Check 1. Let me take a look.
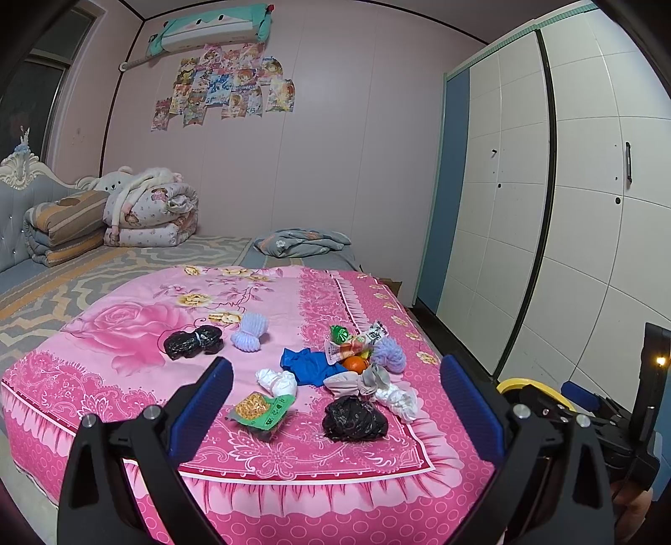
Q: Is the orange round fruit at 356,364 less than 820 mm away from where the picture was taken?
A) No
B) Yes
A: B
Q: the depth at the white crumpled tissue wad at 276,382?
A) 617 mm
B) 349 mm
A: B
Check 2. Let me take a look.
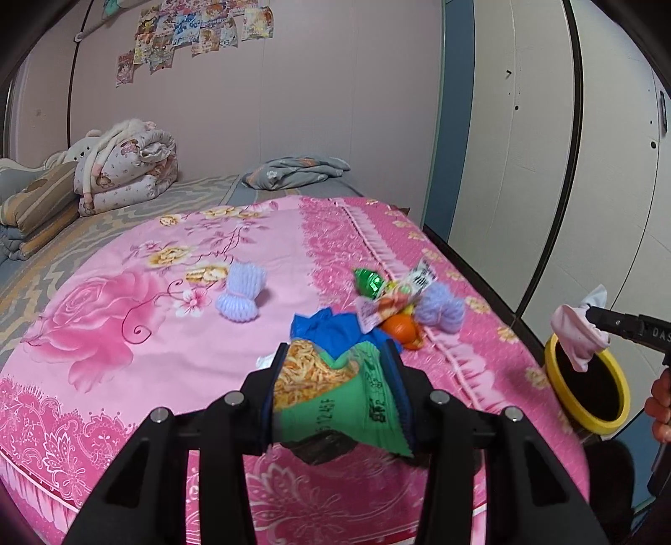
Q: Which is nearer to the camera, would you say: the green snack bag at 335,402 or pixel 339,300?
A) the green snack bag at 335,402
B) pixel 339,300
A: A
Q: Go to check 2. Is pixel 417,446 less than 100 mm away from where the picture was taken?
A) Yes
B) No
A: A
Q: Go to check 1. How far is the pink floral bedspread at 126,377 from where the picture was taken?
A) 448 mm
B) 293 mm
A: B
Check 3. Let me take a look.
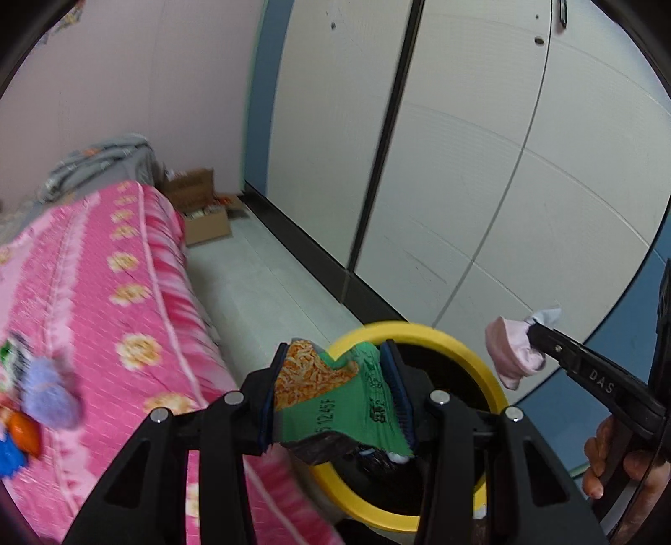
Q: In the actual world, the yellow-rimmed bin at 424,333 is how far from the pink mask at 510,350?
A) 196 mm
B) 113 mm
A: A
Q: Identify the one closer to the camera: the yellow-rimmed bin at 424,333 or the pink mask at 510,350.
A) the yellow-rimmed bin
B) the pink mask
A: B
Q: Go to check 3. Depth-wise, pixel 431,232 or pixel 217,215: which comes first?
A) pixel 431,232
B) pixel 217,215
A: A
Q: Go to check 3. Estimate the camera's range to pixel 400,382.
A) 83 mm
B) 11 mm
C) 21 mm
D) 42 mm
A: A
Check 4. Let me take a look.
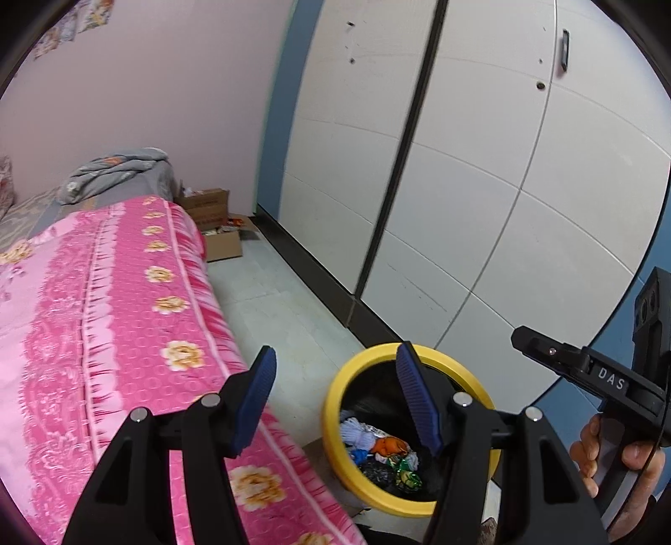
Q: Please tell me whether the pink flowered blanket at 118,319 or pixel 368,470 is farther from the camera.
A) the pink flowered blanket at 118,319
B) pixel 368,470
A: B
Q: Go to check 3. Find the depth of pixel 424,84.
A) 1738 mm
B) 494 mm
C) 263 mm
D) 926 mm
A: B
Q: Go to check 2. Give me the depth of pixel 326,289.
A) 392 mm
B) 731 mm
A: A
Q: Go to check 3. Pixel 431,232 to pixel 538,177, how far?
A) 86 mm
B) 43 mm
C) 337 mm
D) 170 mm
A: C
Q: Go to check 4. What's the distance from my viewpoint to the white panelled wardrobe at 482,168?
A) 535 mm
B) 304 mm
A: A
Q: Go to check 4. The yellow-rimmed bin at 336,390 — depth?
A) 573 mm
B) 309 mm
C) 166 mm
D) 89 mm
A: B
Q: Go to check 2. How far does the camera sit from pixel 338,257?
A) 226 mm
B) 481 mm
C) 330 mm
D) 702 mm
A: B
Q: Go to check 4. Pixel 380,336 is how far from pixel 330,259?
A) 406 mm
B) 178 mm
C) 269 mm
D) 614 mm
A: A
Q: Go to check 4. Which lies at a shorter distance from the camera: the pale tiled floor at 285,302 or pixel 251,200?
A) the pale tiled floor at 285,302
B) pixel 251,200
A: A
